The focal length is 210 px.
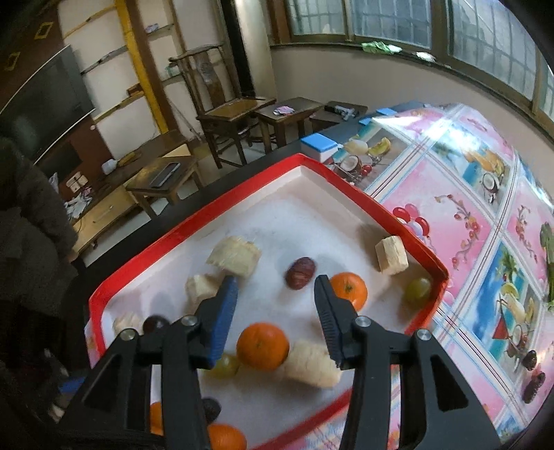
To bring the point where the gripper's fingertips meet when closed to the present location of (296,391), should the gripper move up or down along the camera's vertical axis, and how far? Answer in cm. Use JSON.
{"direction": "down", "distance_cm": 8.3}

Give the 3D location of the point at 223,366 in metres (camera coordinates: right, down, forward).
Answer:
(-0.036, 0.097, 0.124)

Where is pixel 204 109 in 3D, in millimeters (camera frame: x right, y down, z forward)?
(-539, -913, 1388)

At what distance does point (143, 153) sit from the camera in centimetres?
141.9

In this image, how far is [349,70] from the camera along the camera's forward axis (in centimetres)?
103.6

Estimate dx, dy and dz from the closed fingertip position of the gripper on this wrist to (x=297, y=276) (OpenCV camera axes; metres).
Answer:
(0.018, 0.002, 0.037)

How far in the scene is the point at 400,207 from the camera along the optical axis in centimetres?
19.4

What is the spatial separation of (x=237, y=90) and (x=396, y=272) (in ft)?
5.751

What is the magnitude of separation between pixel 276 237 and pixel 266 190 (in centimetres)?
6.0

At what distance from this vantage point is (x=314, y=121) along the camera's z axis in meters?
1.020

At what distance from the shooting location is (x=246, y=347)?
0.123 metres

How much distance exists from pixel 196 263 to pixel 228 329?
0.402 ft

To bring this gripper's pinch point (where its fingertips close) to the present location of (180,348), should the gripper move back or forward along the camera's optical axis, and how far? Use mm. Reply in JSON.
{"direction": "back", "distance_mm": 67}

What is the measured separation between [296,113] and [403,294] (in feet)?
3.755

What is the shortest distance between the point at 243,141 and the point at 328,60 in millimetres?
1000

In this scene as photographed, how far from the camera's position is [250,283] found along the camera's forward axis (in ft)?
0.590

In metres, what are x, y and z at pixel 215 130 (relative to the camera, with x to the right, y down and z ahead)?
(-0.403, -0.668, 1.311)

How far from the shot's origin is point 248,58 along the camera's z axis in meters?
1.210

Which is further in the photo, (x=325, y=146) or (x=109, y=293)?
(x=325, y=146)

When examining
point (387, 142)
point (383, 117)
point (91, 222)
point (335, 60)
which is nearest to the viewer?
point (387, 142)

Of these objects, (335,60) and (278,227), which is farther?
(335,60)

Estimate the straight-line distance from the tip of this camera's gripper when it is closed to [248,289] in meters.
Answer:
0.055

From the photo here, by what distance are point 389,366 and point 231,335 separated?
133mm

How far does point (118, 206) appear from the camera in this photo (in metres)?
1.309

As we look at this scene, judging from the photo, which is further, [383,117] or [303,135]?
[303,135]

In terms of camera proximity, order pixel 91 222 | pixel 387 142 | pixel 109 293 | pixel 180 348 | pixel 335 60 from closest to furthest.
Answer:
pixel 180 348, pixel 109 293, pixel 387 142, pixel 335 60, pixel 91 222

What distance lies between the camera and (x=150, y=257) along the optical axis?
0.627ft
